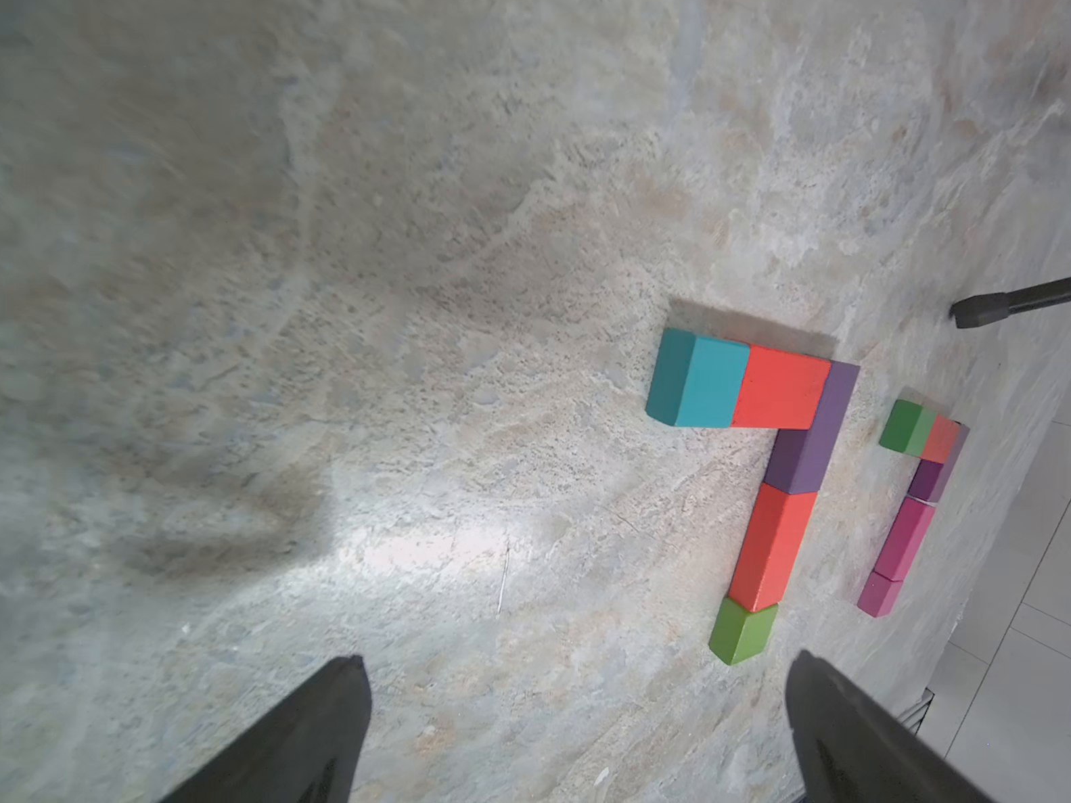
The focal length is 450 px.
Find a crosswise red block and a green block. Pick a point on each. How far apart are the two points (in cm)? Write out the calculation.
Crosswise red block: pixel (785, 378), depth ≈ 17.7 cm
Green block: pixel (740, 635), depth ≈ 22.8 cm
Difference across the image ≈ 11.7 cm
Depth difference = 22.8 − 17.7 = 5.1 cm
Total distance = √(difference across the image² + depth difference²) = √(11.7² + 5.1²) = 12.8 cm
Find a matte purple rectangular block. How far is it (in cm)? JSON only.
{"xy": [803, 449], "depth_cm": 20.4}
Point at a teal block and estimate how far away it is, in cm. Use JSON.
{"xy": [699, 370], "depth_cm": 14.8}
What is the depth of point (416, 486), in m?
0.120
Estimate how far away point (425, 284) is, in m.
0.106
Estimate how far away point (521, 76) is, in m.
0.104
